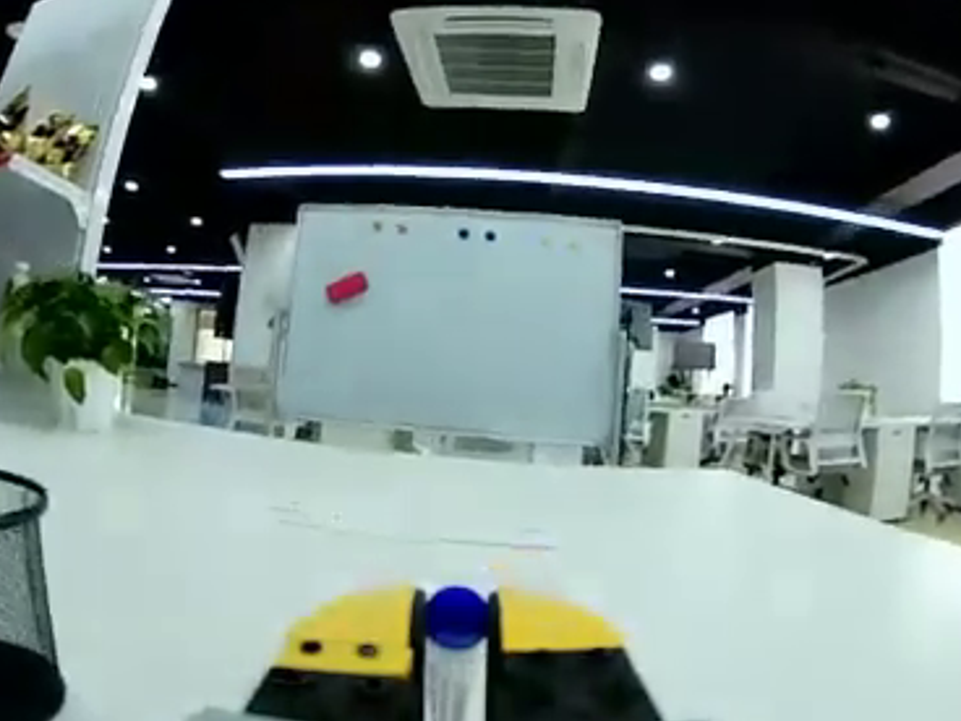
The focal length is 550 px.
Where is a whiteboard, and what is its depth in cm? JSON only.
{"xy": [450, 325], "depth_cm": 142.6}
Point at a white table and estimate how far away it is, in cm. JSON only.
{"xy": [855, 612], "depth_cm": 28.8}
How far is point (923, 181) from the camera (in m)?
3.51
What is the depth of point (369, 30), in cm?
286.3
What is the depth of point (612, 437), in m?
1.36
